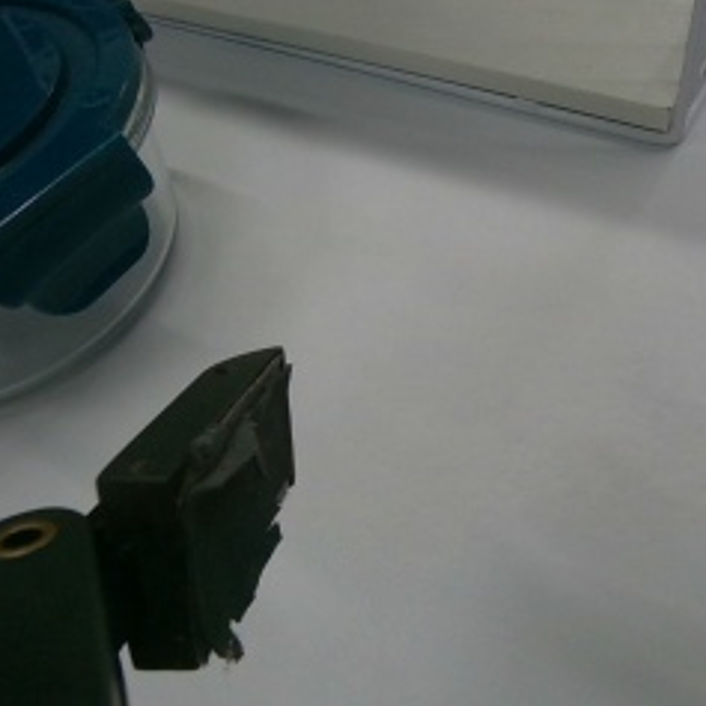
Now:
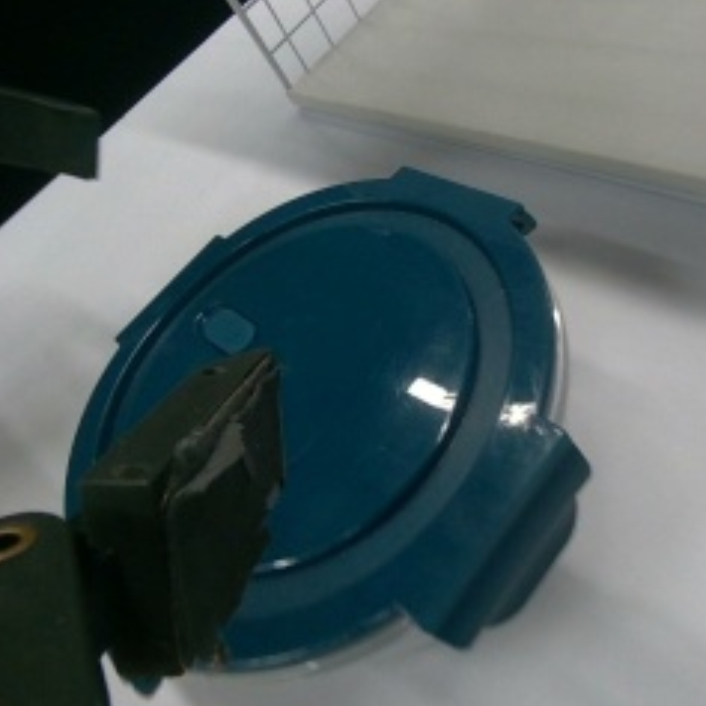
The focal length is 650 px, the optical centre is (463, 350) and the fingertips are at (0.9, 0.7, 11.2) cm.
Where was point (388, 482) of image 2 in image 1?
out of view
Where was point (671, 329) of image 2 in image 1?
[308, 160]
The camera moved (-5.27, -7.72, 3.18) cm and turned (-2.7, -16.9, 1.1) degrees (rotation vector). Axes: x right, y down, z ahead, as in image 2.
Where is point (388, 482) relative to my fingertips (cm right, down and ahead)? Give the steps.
Same point in image 1: out of view, so can't triangulate
Depth by eye ≈ 14.7 cm
Right of the camera = (x - centre x) * depth / focal length = (388 - 463) * 14.7 / 650 = -1.7 cm
Down from the camera = (y - centre y) * depth / focal length = (482 - 350) * 14.7 / 650 = 3.0 cm
Offset = (right, down, depth) - fingertips = (-1.7, 3.0, 14.7) - (0.9, 0.7, 11.2) = (-2.6, 2.3, 3.5) cm
Between the fingers? no
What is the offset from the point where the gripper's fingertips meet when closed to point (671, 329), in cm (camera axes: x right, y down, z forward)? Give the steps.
Same point in image 1: (308, 160)
Lens distortion: small
Corrected for the turn = (308, 160) rotated by (2.7, 16.9, -1.1) degrees = (498, 133)
Disparity in y = 133 - 329 = -196 px
Pixels from centre = 133 - 350 = -217 px
Depth = (focal length * move down - pixels from centre * move ahead) / disparity = (650 * (-7.72) - (-217) * 3.18) / (-196) = (-5018 - (-690.06)) / (-196) = -4327.94 / (-196) = 22.1 cm
Right of the camera = (x - centre x) * depth / focal length = (671 - 463) * 22.1 / 650 = 7.1 cm
Down from the camera = (y - centre y) * depth / focal length = (329 - 350) * 22.1 / 650 = -0.7 cm
Offset = (right, down, depth) - fingertips = (7.1, -0.7, 22.1) - (0.9, 0.7, 11.2) = (6.2, -1.4, 10.9) cm
Between the fingers? no
